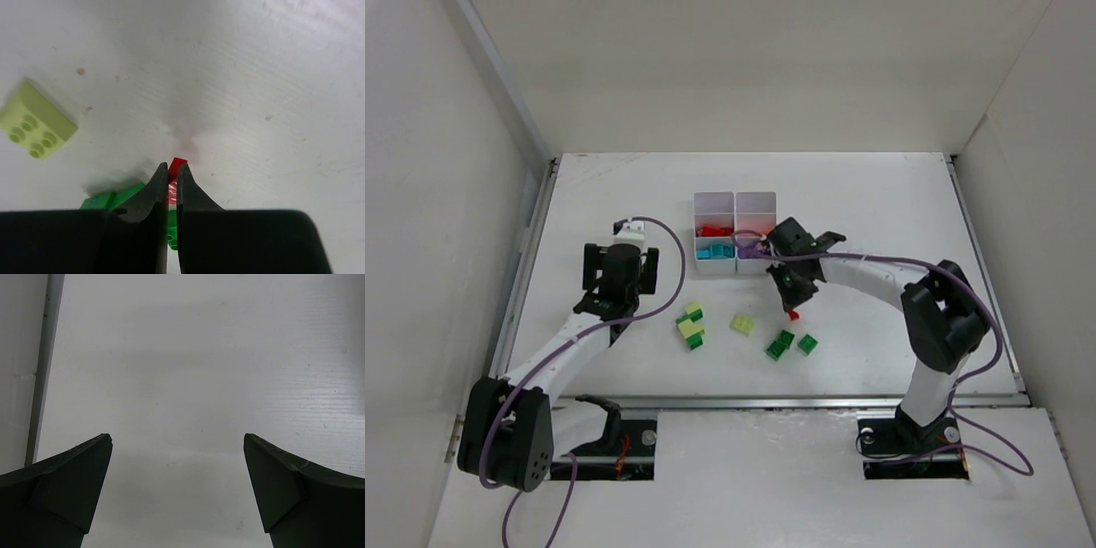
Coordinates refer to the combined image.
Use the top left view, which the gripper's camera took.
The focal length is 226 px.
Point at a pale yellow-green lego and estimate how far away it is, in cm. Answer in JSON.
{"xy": [37, 127], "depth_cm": 15.2}
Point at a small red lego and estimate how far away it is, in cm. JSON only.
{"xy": [176, 164], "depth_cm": 13.9}
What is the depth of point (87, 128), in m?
0.17
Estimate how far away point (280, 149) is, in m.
0.17
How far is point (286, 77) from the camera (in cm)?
13.7
